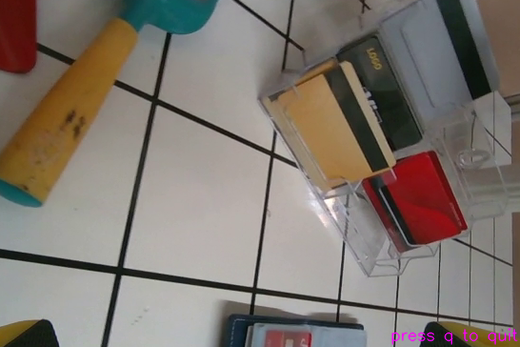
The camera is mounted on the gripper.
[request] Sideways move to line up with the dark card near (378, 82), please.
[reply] Best guess: 9.7 cm right.
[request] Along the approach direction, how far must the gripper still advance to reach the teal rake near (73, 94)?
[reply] Estimated 10.2 cm.
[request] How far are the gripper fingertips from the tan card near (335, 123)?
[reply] I'd put it at 20.5 cm.
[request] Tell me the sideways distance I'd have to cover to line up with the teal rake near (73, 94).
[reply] About 7.4 cm left.
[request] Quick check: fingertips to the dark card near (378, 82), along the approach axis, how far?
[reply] Roughly 19.8 cm ahead of the tips.
